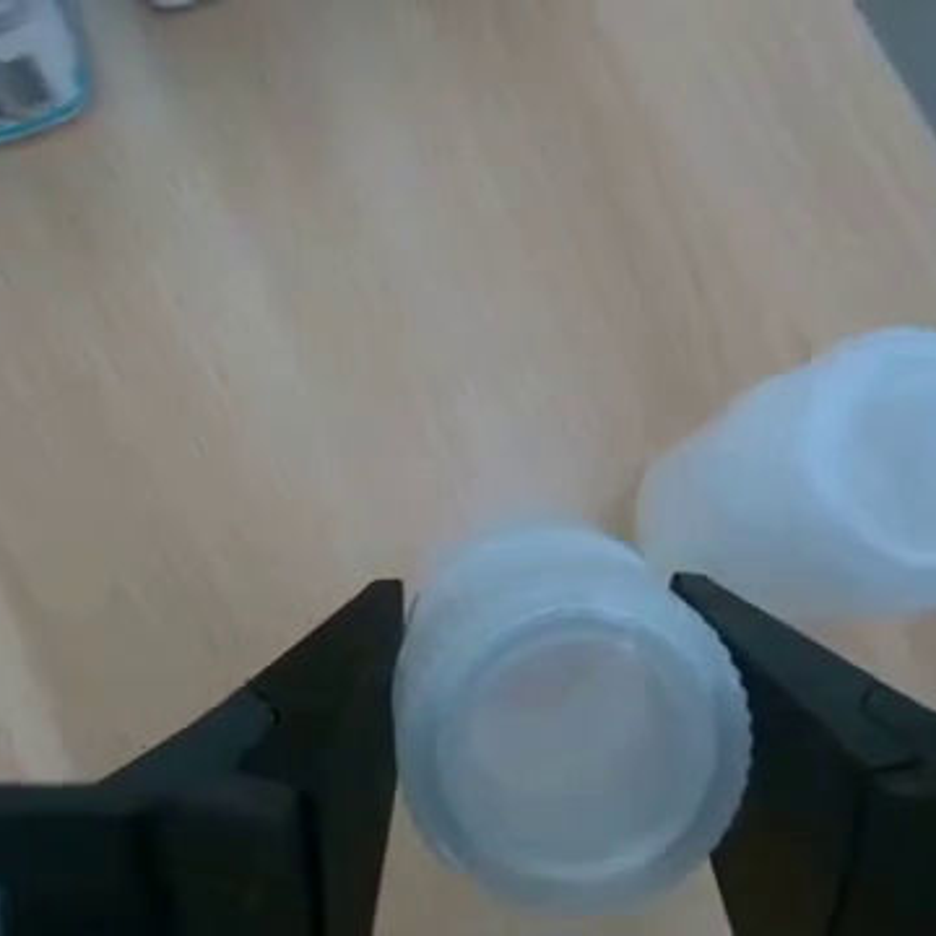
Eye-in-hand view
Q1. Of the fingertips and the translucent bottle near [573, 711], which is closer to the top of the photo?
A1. The fingertips.

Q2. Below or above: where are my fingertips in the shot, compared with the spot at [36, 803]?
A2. Above.

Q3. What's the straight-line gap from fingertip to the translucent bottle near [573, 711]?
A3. Roughly 1.2 in.

